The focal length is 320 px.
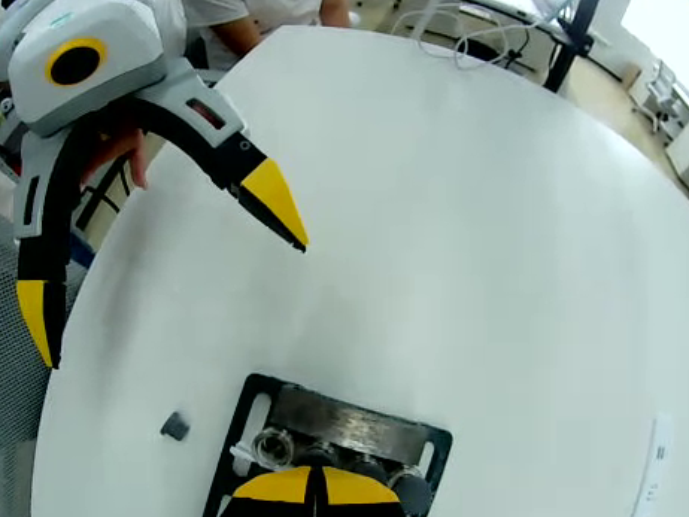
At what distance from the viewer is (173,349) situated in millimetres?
189

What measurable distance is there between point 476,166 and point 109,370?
361mm

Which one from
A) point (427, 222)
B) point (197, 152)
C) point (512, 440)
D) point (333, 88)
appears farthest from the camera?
point (333, 88)

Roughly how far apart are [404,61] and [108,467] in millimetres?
542

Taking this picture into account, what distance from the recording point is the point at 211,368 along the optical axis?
18.5 centimetres

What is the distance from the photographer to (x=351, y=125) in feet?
0.96

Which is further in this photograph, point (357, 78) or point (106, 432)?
point (357, 78)

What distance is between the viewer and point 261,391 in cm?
17.6

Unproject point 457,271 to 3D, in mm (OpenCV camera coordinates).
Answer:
(84, 8, 225)

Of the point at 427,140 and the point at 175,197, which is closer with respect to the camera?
the point at 175,197

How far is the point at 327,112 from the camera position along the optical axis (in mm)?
302

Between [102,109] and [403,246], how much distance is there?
21.4 centimetres

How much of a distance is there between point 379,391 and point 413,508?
85 millimetres

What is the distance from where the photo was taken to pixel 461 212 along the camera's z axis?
0.821ft

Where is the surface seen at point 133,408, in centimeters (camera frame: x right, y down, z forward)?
(-14.8, 10.1, 16.7)

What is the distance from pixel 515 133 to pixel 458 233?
0.610 feet

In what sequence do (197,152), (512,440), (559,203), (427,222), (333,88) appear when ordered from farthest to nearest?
1. (333,88)
2. (559,203)
3. (427,222)
4. (512,440)
5. (197,152)

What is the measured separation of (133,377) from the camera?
0.18m

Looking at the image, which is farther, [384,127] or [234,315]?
[384,127]

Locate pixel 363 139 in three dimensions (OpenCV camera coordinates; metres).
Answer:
(0.019, -0.113, 0.284)

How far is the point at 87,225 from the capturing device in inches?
42.26

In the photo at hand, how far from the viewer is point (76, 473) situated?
0.444ft

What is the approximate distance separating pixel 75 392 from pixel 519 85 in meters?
0.65
